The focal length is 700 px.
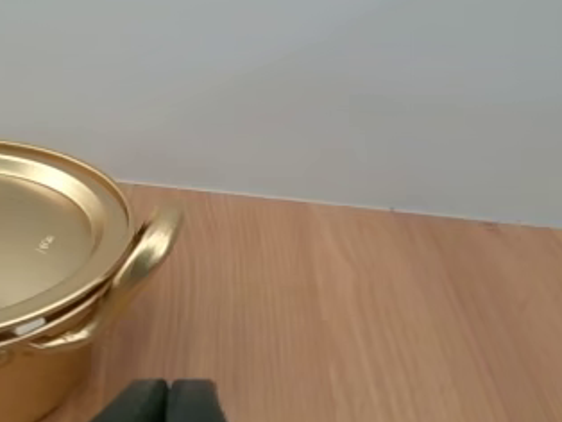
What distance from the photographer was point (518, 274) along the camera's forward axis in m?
0.459

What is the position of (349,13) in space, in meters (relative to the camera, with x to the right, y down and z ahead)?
(0.043, -0.124, 0.443)

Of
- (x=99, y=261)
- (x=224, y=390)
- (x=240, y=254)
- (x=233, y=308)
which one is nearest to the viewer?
(x=99, y=261)

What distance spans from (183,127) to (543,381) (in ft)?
0.896

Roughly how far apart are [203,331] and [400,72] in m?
0.218

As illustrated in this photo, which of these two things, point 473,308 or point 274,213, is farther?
point 274,213

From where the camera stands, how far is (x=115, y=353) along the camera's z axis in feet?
1.109

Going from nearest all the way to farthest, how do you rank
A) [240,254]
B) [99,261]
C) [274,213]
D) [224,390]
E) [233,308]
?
1. [99,261]
2. [224,390]
3. [233,308]
4. [240,254]
5. [274,213]

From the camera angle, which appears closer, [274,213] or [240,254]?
[240,254]

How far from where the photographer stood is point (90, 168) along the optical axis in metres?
0.328

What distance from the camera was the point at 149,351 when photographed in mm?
343

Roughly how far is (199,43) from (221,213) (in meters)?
0.114

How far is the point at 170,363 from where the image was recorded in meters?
0.337

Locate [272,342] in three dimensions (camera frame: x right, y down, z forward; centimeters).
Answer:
(-0.4, 6.9, 36.4)

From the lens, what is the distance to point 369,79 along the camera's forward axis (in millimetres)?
464

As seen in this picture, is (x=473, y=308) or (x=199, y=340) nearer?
(x=199, y=340)

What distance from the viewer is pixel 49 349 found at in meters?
0.254

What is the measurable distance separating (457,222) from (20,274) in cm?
33.9

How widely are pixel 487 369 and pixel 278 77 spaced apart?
0.224 metres

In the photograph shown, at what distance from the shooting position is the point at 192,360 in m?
0.342

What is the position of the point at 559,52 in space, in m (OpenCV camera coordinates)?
(0.179, -0.102, 0.460)

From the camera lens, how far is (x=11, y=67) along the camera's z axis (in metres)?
0.451

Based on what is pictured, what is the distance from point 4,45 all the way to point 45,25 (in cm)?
3.1
